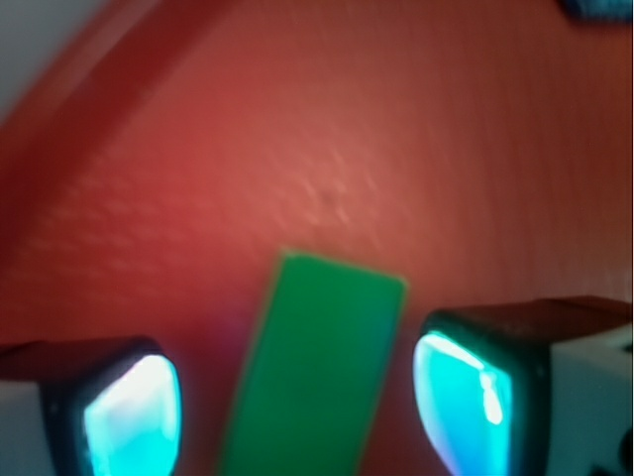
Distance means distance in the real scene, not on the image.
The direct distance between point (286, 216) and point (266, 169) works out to 1.5cm.
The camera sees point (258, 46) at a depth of 9.7cm.
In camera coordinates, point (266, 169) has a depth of 9.5cm.
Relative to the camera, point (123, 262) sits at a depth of 9.3cm.
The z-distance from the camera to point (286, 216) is 9.5cm.
